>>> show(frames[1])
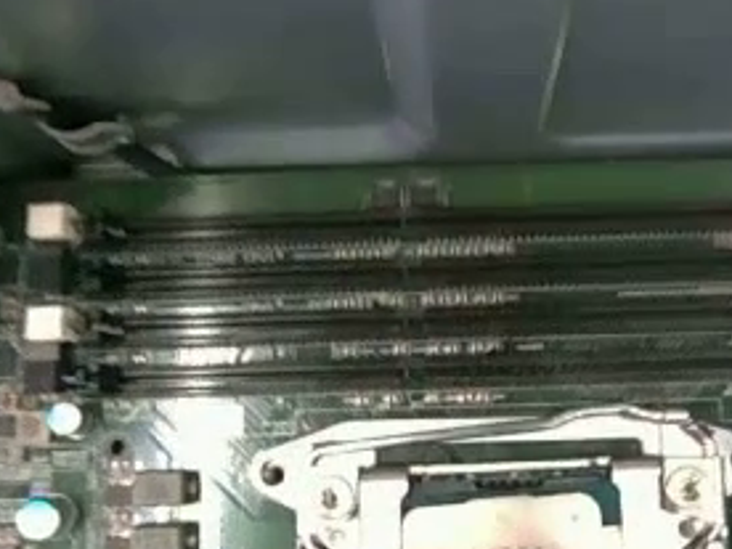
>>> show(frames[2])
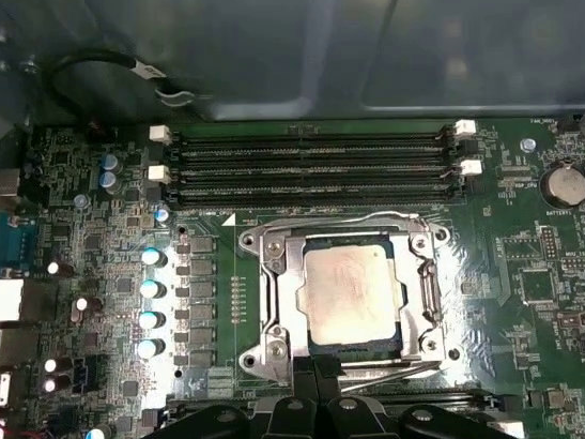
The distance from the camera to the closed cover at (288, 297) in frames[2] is twenty centimetres.
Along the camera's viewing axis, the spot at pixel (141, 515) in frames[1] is twenty-two centimetres out.
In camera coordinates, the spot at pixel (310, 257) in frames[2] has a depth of twenty centimetres.
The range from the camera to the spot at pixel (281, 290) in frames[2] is twenty centimetres.
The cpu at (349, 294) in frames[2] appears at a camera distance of twenty centimetres.
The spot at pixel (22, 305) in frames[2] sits seventeen centimetres from the camera.
